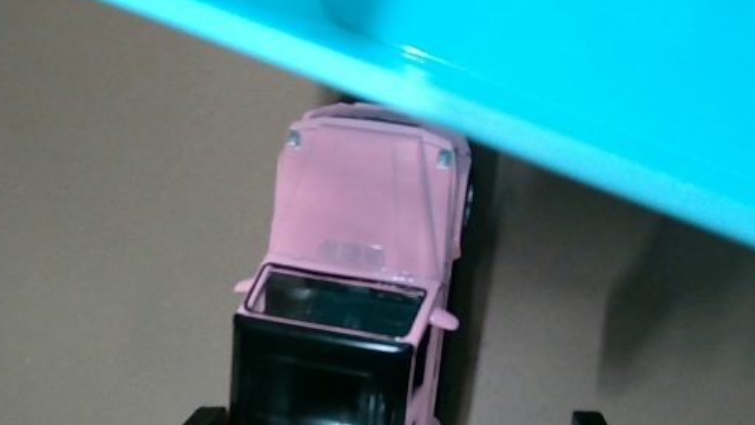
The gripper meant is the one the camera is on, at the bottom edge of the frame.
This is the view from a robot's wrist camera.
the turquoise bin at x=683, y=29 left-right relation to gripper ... Right
